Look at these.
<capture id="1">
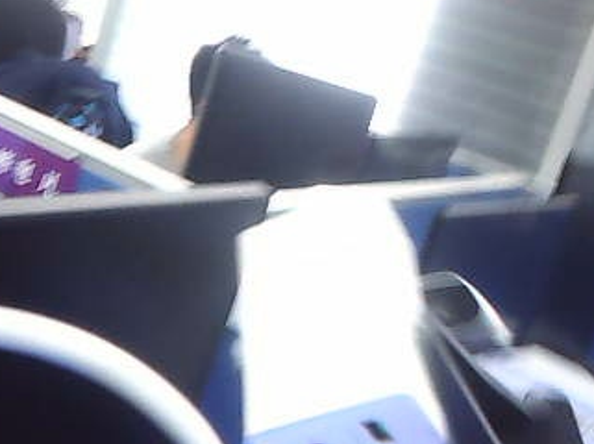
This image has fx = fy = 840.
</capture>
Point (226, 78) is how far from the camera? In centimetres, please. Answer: ~127 cm
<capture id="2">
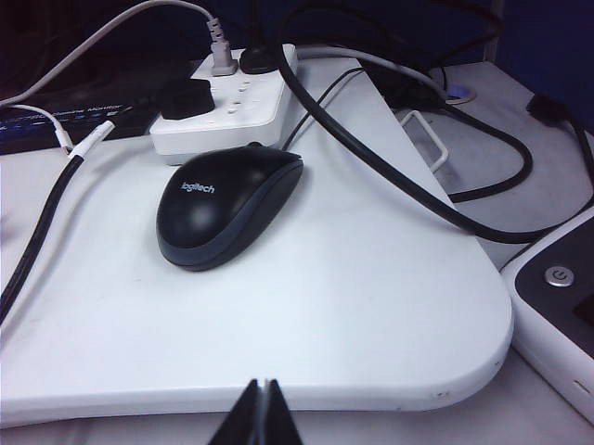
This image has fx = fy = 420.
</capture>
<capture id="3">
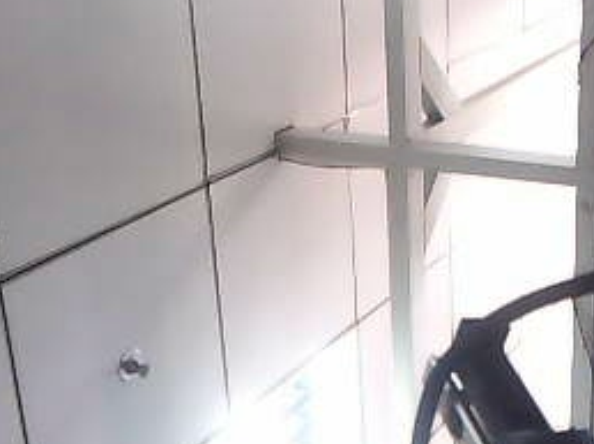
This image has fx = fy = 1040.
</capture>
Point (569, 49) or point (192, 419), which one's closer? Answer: point (192, 419)
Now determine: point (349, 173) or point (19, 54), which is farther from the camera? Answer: point (349, 173)
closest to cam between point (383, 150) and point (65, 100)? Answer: point (65, 100)
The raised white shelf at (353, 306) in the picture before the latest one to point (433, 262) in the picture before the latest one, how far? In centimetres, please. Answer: ~5 cm
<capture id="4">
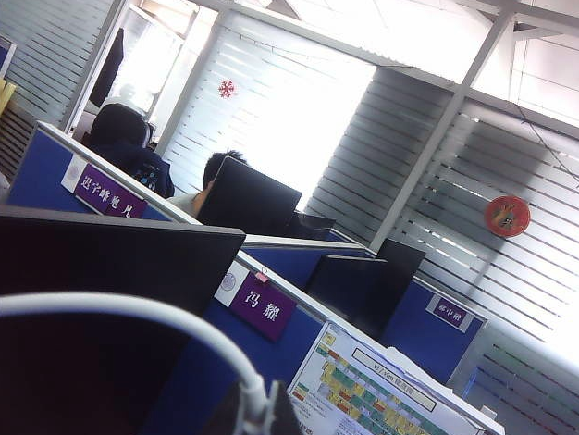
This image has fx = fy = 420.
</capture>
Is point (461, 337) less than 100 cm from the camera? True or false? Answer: false
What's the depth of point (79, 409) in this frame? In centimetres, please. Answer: ~48 cm
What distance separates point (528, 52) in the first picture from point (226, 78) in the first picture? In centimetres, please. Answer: ~90 cm
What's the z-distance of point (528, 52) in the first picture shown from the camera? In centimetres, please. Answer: ~189 cm
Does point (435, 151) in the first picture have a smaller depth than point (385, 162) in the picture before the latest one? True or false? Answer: true
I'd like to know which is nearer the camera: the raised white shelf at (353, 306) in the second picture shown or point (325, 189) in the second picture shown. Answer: the raised white shelf at (353, 306) in the second picture shown
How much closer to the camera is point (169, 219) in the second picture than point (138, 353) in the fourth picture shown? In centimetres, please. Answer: 31 cm
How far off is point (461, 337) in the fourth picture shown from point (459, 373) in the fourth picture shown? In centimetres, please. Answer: ~16 cm
